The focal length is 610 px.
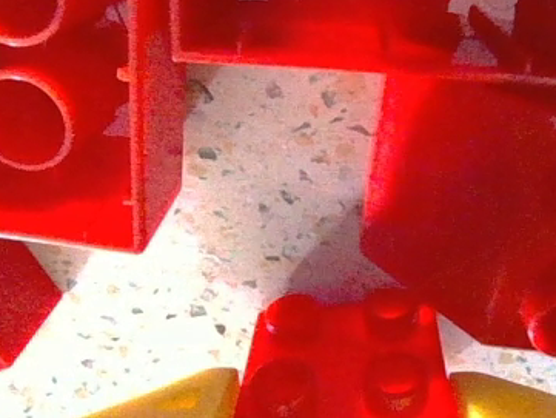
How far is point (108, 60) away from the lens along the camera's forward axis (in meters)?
0.082

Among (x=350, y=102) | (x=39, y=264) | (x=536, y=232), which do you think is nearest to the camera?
(x=536, y=232)

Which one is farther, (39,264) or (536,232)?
(39,264)

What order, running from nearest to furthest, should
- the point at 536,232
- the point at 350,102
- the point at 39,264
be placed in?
the point at 536,232 < the point at 350,102 < the point at 39,264

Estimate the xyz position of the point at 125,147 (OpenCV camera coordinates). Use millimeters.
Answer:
(-20, -8, 83)

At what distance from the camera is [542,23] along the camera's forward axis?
0.070m

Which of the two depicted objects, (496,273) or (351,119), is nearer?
(496,273)

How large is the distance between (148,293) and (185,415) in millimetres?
39

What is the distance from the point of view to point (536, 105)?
0.206 ft

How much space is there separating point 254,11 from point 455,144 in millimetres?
30

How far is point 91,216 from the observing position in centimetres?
8.3

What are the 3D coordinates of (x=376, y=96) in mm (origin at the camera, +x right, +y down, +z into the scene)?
(15, -17, 91)

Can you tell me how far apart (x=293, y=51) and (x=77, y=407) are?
9.6 cm

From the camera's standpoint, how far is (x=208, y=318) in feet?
0.377

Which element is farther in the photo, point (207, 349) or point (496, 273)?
point (207, 349)

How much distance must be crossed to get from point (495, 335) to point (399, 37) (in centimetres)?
3.9

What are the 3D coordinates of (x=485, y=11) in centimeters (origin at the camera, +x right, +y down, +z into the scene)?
(2.8, -2.7, 7.9)

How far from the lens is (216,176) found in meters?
0.101

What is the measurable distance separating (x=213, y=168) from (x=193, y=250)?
1.6cm

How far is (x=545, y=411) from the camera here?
73 mm

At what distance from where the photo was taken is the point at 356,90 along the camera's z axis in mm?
91

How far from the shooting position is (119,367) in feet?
0.406
